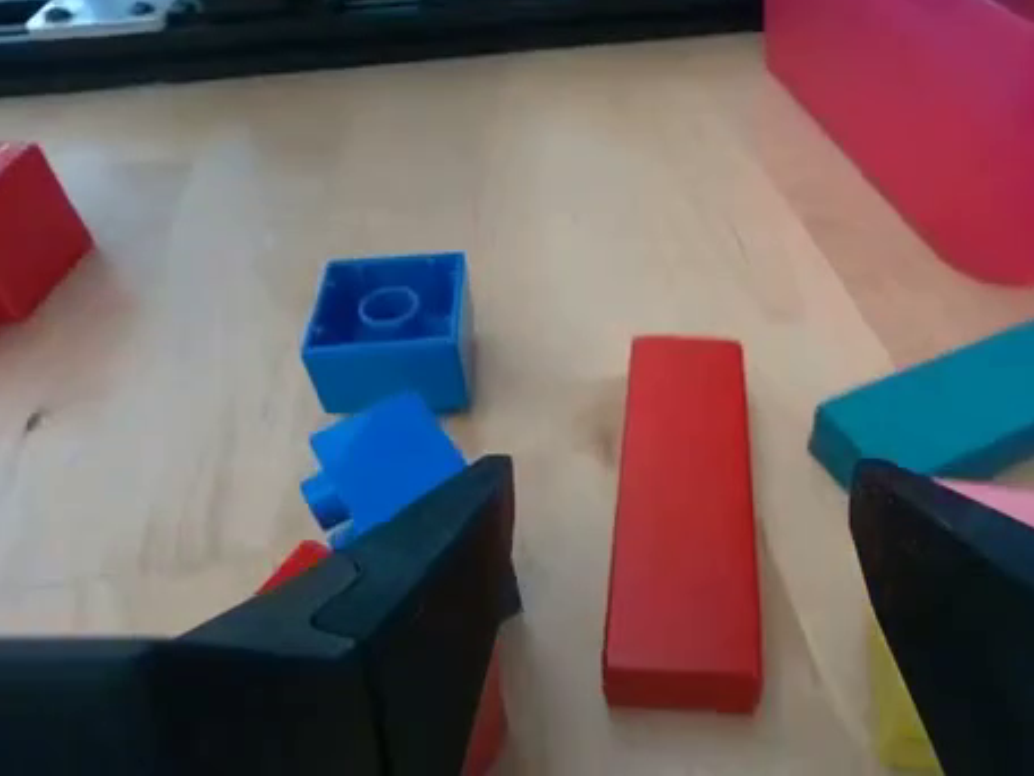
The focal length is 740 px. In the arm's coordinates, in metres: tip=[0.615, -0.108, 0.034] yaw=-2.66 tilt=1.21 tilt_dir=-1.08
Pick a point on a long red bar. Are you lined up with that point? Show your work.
Long red bar: at (681, 516)
Where the gripper would land if lowered vertically: (675, 573)
Gap right in the image ≈ 0.002 m
Gap up in the image ≈ 0.012 m
Image right, in the arm's axes = (cos(yaw), sin(yaw)) = (cos(-2.66), sin(-2.66)) = (-0.886, -0.463)
Image up, in the arm's axes = (-sin(yaw), cos(yaw)) = (0.463, -0.886)
Move = gap right · image right + gap up · image up = 0.002 · (-0.886, -0.463) + 0.012 · (0.463, -0.886) = (0.004, -0.012) m
Goal = tip + move = (0.615, -0.108) + (0.004, -0.012) = (0.619, -0.120) m
Distance to move = √(0.004² + (-0.012)²) = 0.013 m
Lined up (within 0.02 m)? 0.013 < 0.02, so yes
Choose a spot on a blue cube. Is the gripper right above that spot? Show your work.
Blue cube: at (386, 334)
Where the gripper would land if lowered vertically: (675, 573)
Gap right in the image ≈ -0.058 m
Gap up in the image ≈ 0.053 m
Image right, in the arm's axes = (cos(yaw), sin(yaw)) = (cos(-2.66), sin(-2.66)) = (-0.886, -0.463)
Image up, in the arm's axes = (-sin(yaw), cos(yaw)) = (0.463, -0.886)
Move = gap right · image right + gap up · image up = -0.058 · (-0.886, -0.463) + 0.053 · (0.463, -0.886) = (0.076, -0.020) m
Goal = tip + move = (0.615, -0.108) + (0.076, -0.020) = (0.691, -0.128) m
Distance to move = √(0.076² + (-0.020)²) = 0.079 m
Lined up (within 0.02 m)? 0.079 ≥ 0.02, so no
